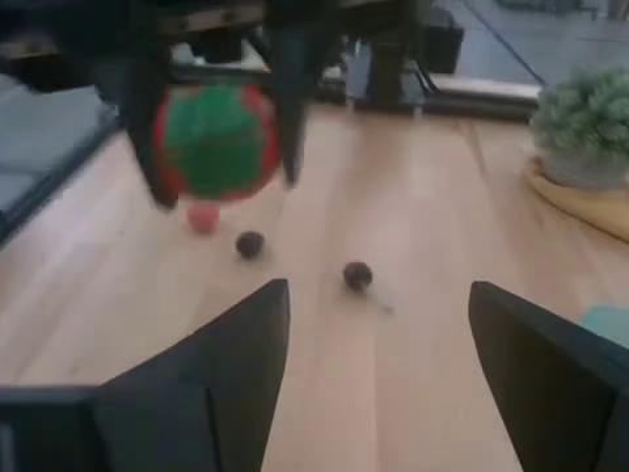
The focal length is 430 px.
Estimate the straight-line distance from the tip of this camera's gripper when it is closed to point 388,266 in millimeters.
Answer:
289

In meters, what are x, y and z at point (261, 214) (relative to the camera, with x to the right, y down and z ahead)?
(-0.054, -0.023, 0.444)

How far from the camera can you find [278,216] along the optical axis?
44.3cm

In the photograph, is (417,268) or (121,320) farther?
(417,268)

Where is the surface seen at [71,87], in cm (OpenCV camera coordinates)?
(-11.1, -6.8, 20.0)

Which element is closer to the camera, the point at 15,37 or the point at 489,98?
the point at 15,37

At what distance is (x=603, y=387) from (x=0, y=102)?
117.96 inches

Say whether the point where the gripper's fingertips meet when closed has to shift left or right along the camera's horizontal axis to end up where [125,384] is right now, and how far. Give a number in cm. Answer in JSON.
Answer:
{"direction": "left", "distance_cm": 4.3}

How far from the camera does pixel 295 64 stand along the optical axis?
153 mm

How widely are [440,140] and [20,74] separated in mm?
522

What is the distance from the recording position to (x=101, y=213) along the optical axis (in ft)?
1.425

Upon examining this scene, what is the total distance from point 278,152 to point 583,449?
119 millimetres

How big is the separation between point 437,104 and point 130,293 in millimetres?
527

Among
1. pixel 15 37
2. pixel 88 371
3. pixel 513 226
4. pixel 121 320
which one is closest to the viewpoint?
pixel 15 37

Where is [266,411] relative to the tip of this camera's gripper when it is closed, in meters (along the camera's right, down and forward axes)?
(-0.027, 0.017, -0.025)

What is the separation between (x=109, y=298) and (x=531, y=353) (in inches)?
13.47

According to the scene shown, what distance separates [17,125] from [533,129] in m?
2.489

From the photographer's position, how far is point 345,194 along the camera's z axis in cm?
47.9

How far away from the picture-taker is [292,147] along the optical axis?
154mm

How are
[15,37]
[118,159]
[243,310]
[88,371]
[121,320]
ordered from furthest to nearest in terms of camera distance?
[118,159] > [121,320] > [88,371] > [15,37] > [243,310]

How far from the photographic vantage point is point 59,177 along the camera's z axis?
18.78 inches

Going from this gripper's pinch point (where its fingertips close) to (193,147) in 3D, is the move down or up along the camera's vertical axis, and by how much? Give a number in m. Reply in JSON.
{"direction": "up", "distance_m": 0.046}

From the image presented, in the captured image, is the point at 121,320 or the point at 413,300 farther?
the point at 413,300

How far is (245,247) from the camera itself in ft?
1.263

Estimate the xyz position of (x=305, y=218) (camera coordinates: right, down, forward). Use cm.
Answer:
(-0.8, -1.9, 44.3)

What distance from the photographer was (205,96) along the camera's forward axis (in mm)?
140

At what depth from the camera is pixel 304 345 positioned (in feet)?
1.053
